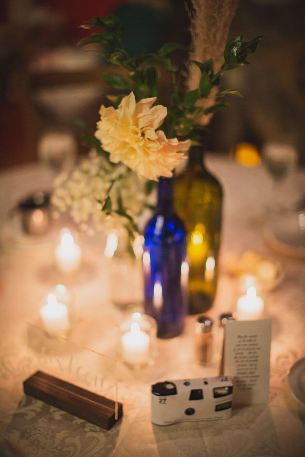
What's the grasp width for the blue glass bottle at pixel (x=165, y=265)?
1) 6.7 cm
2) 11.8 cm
1) 6.7 cm
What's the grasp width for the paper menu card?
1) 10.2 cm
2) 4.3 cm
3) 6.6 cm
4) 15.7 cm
3) 6.6 cm
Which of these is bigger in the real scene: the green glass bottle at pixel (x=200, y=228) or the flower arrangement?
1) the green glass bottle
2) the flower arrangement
2) the flower arrangement
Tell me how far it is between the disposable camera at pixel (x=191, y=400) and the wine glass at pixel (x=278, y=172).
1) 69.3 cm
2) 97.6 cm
1) 69.3 cm
